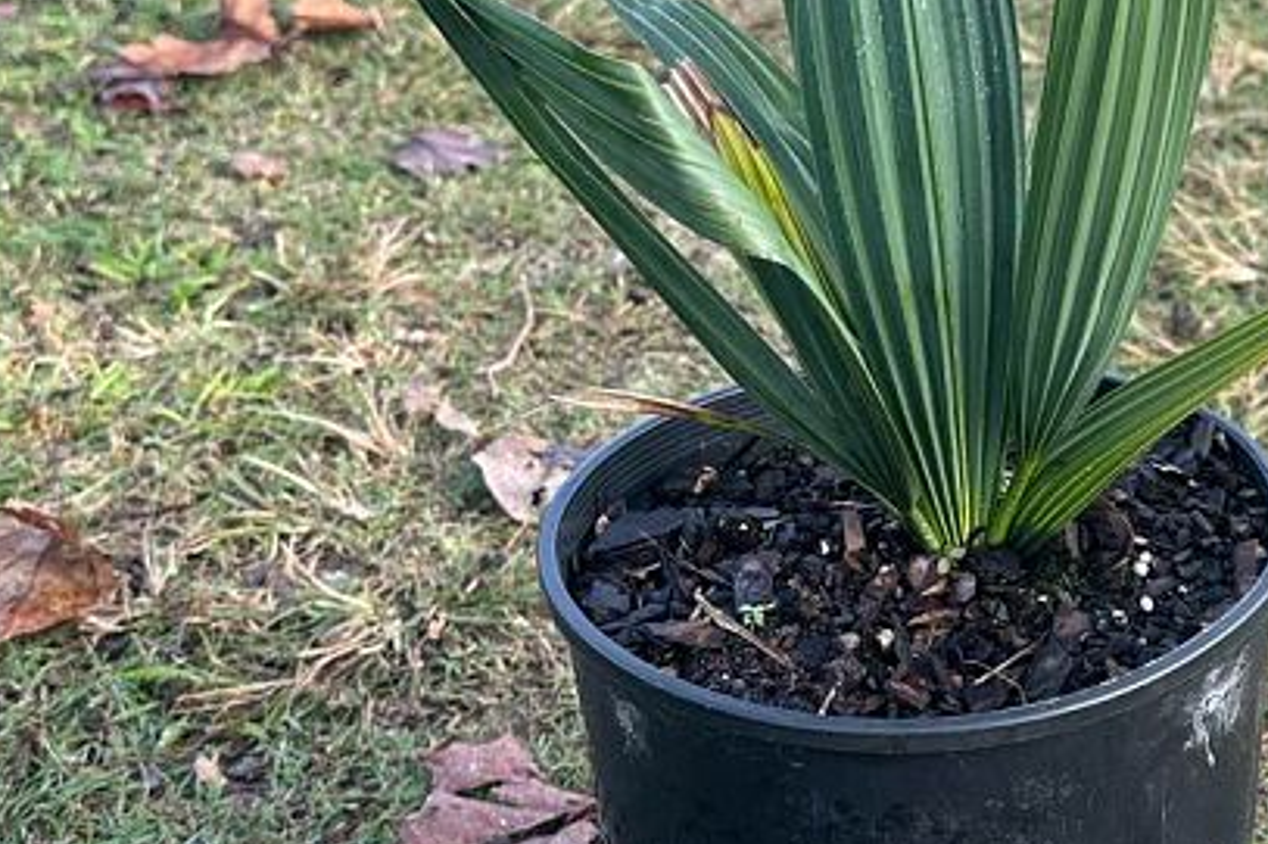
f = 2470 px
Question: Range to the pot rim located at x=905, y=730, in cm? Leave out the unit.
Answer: 53.5

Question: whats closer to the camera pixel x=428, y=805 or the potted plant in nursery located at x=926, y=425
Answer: potted plant in nursery located at x=926, y=425

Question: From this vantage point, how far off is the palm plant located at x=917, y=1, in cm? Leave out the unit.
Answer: 54.4

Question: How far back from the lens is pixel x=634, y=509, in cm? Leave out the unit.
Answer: 64.8

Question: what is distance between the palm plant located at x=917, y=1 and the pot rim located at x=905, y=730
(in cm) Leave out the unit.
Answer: 15.9

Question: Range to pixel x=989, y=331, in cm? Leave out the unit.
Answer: 57.4

